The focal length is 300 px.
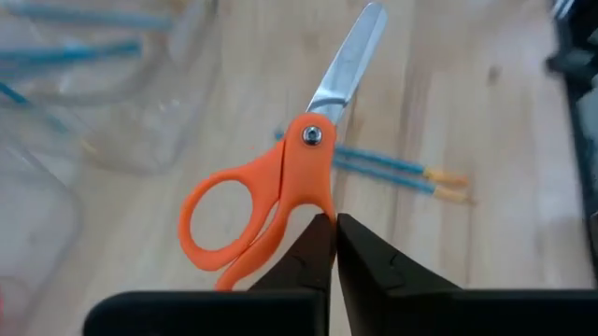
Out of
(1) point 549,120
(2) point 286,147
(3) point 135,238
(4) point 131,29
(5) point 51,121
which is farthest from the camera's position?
(1) point 549,120

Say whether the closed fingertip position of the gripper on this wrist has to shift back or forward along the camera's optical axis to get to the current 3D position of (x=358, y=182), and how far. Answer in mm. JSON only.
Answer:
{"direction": "forward", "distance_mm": 140}

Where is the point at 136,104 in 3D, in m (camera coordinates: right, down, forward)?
(-0.133, -0.054, 0.244)

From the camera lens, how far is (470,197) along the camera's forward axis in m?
0.263

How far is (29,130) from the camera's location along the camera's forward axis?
221 millimetres

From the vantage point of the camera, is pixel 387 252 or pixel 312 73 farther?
pixel 312 73

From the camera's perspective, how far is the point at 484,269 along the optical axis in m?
0.239

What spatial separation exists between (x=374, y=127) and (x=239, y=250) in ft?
0.655

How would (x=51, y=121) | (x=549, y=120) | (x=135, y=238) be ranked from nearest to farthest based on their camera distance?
(x=135, y=238) < (x=51, y=121) < (x=549, y=120)

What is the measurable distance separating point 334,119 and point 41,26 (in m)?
0.295

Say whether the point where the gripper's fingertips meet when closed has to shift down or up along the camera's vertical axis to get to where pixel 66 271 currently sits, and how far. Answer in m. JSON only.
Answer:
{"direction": "down", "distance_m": 0.045}

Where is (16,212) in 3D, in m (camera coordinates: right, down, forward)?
(-0.189, 0.027, 0.199)

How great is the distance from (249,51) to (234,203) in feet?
0.488

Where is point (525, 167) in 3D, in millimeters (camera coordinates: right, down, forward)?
(214, -3, 286)

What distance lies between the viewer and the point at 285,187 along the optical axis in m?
0.105

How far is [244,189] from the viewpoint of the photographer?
232mm

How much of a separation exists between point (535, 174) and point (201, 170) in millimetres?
305

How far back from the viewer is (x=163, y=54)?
266 millimetres

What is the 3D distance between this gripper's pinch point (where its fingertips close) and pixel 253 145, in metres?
0.152

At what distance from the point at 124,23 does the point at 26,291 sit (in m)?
0.225

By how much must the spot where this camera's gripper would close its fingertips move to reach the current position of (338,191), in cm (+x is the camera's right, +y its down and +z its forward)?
(2.0, -0.2, 13.4)

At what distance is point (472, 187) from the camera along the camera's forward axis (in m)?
0.267

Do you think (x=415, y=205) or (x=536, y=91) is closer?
(x=415, y=205)

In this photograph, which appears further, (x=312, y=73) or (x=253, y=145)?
(x=312, y=73)

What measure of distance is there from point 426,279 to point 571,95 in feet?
1.335

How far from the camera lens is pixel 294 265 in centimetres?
6.8

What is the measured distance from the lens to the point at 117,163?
222mm
